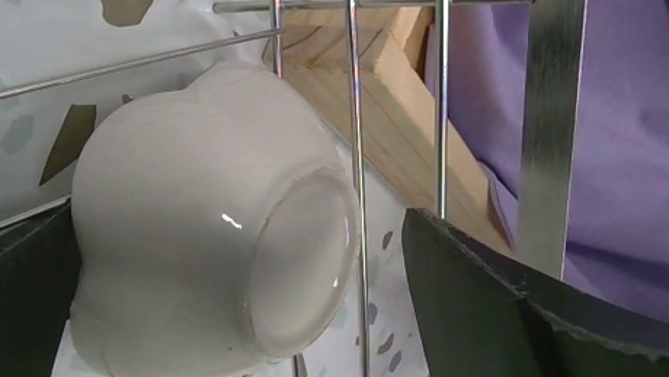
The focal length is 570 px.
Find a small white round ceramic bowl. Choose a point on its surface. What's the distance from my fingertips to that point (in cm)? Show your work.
Where the fingertips would meet: at (240, 223), depth ~ 14.8 cm
Small white round ceramic bowl: at (215, 201), depth ~ 13.1 cm
Ahead = object depth - fingertip depth = 13.1 - 14.8 = -1.7 cm
Right of the fingertips ~ -0.5 cm
Down from the fingertips ~ -0.8 cm
Distance = sqrt(ahead**2 + right**2 + down**2) = sqrt((-1.7)**2 + (-0.5)**2 + (-0.8)**2) = 1.9 cm
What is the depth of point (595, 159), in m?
0.304
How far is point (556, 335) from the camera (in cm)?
7.2
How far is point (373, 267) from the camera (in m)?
0.315
